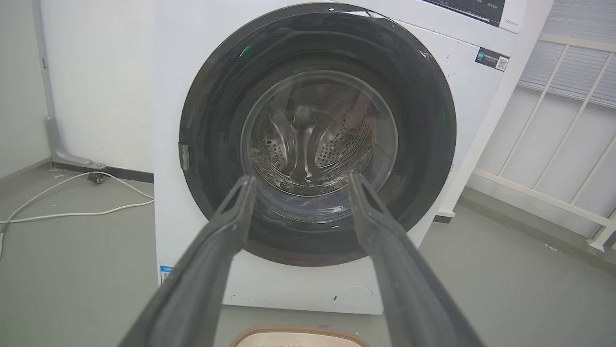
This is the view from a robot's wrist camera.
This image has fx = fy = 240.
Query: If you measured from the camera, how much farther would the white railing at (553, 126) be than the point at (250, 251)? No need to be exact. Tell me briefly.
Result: Close to 872 millimeters.
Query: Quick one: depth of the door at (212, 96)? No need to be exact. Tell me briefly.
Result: I'd estimate 376 millimeters.
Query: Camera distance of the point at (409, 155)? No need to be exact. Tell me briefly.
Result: Depth: 447 millimeters.
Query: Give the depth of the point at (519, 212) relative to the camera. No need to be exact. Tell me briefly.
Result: 1544 millimeters or so.
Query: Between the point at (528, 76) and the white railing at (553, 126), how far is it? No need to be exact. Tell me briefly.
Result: I'd say 335 millimeters.
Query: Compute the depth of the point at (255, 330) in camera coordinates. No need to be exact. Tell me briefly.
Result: 457 millimeters from the camera.
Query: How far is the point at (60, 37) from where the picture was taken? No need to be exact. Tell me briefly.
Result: Close to 816 millimeters.
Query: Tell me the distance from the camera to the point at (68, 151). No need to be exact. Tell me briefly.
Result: That's 996 millimeters.
